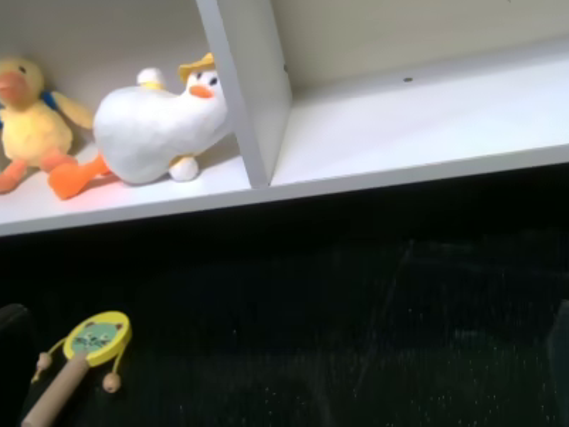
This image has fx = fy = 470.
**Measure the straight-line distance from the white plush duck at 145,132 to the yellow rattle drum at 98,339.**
Roughly 15.6 centimeters.

